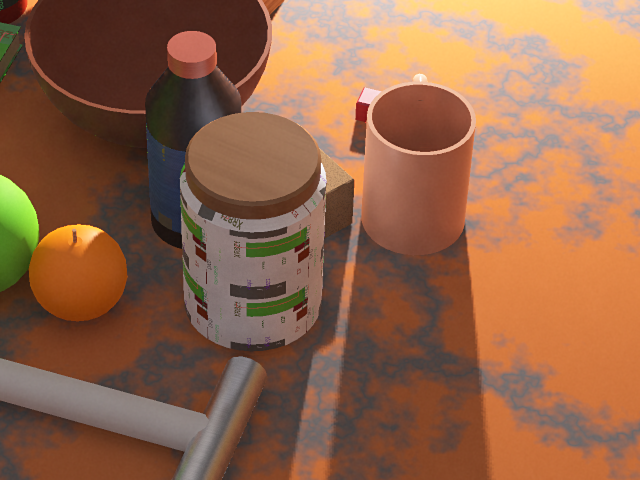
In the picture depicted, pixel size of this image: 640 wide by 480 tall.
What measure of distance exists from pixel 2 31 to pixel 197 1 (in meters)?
0.14

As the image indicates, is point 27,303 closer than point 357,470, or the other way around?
point 357,470

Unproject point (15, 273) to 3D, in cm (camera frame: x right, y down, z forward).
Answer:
(-19.1, 2.1, 122.6)

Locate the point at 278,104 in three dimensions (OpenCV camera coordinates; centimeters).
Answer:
(-2.9, -9.6, 138.9)

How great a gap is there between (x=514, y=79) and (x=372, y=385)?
30.9 cm

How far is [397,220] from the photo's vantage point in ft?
4.17

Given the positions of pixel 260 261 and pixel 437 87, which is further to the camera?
pixel 437 87

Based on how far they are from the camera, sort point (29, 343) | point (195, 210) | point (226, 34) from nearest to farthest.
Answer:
point (195, 210) < point (29, 343) < point (226, 34)

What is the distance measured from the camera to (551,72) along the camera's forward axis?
1.42m

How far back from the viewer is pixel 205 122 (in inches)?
47.73

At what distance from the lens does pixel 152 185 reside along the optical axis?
4.159 feet

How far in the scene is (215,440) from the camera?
1.15 metres

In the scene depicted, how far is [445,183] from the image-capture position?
1248 millimetres

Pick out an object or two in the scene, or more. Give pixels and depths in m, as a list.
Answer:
- jar (252,231): 1.144 m

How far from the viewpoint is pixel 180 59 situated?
1193 millimetres

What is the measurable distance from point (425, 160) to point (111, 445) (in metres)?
0.26

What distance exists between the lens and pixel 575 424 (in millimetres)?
1194

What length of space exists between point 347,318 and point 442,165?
115 mm
